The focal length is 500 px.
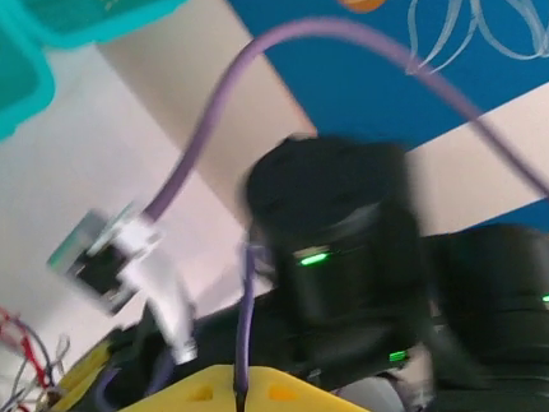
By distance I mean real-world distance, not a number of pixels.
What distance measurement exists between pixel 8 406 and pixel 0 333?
50 millimetres

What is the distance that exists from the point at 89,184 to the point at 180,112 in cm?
21.5

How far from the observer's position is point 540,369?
0.206 metres

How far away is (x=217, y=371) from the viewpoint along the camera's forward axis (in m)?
0.087

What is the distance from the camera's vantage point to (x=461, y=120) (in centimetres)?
56.2

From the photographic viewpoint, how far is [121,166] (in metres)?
0.500

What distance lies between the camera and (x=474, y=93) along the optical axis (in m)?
0.543

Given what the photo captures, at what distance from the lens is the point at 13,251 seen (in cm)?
37.0

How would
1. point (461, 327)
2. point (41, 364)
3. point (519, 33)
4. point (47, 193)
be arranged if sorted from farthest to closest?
1. point (519, 33)
2. point (47, 193)
3. point (41, 364)
4. point (461, 327)

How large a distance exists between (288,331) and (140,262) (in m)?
0.073

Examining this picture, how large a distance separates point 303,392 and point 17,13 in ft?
1.133

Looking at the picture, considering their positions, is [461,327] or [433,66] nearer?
[461,327]

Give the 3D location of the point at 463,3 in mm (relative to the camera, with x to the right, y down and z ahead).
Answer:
(183, -198, 503)

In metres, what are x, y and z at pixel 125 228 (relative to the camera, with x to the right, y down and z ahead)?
(-0.065, 0.010, 0.214)

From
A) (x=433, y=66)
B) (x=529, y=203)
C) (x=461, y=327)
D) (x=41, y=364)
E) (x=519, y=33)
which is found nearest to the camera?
(x=461, y=327)

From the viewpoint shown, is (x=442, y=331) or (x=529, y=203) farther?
(x=529, y=203)

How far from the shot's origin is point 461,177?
0.596 metres

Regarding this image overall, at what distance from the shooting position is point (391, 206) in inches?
7.27

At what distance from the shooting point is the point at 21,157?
0.408 m

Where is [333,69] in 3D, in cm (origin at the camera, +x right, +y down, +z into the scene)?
(6.4, -15.2, 56.5)

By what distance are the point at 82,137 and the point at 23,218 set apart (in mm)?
116

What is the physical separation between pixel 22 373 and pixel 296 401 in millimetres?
331
